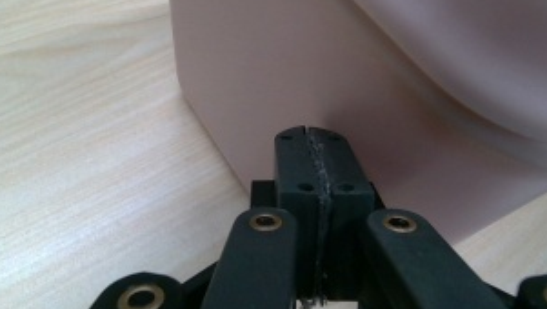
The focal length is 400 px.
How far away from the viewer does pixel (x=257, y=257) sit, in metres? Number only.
0.065
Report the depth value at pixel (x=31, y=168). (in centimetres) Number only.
18.0
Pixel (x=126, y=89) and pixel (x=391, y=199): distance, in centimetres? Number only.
16.4
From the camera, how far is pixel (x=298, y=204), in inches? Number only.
3.2
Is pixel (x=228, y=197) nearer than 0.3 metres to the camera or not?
yes
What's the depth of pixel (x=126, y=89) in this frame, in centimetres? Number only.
21.1
